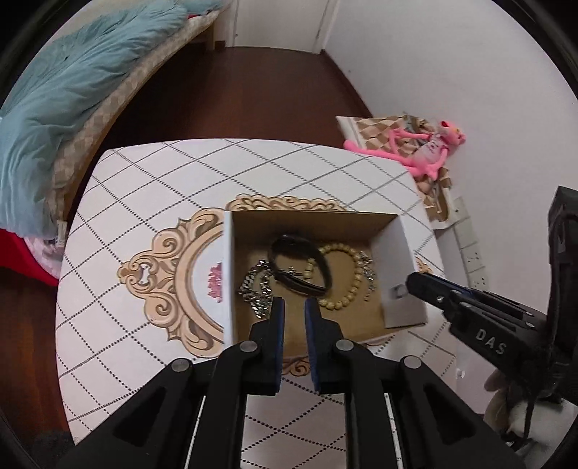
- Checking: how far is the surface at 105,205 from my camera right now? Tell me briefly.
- Roughly 0.226 meters from the viewpoint.
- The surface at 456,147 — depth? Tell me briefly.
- Its depth is about 0.577 meters.
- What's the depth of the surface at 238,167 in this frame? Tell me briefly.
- Somewhere near 0.288 meters.
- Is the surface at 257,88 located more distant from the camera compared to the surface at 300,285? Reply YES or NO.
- YES
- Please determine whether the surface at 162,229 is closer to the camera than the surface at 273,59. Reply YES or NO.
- YES
